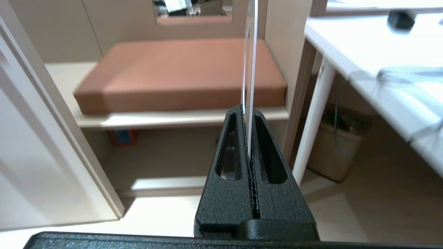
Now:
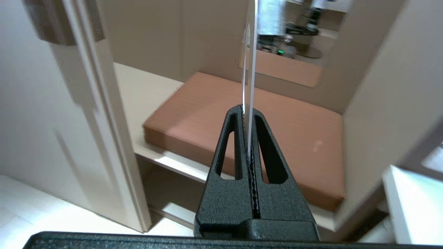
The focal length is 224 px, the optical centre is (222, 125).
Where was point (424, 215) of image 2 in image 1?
[338, 32]
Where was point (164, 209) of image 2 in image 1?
[133, 187]
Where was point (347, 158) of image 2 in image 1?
[279, 61]
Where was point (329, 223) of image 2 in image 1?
[283, 114]
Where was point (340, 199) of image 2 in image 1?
[285, 89]
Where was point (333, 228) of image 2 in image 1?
[287, 117]
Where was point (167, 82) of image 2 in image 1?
[88, 65]
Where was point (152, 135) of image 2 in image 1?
[88, 102]
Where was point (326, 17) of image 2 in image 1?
out of view
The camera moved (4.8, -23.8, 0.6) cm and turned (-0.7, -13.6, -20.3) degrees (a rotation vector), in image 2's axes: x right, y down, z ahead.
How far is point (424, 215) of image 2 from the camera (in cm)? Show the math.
In image 1: (338, 32)
Lens distortion: small
Without the rotation = (338, 32) rotated by (0.7, 13.6, 20.3) degrees = (450, 76)
Disparity in y = 76 - 215 = -139 px
Pixels from centre = 76 - 125 = -49 px
Depth = (focal length * move down - pixels from centre * move ahead) / disparity = (224 * (-23.8) - (-49) * 0.6) / (-139) = (-5331.2 - (-29.4)) / (-139) = -5301.8 / (-139) = 38.1 cm
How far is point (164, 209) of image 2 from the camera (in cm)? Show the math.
In image 1: (133, 187)
Lens distortion: small
Without the rotation = (133, 187) rotated by (0.7, 13.6, 20.3) degrees = (175, 157)
Disparity in y = 157 - 209 = -52 px
Pixels from centre = 157 - 125 = 32 px
Depth = (focal length * move down - pixels from centre * move ahead) / disparity = (224 * (-23.8) - 32 * 0.6) / (-52) = (-5331.2 - 19.2) / (-52) = -5350.4 / (-52) = 102.9 cm
